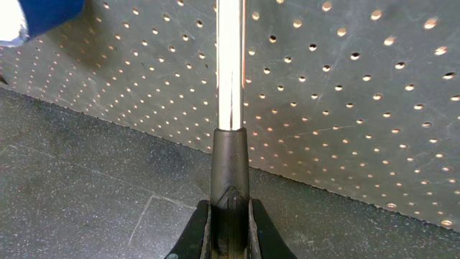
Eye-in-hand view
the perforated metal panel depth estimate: 6.5 in
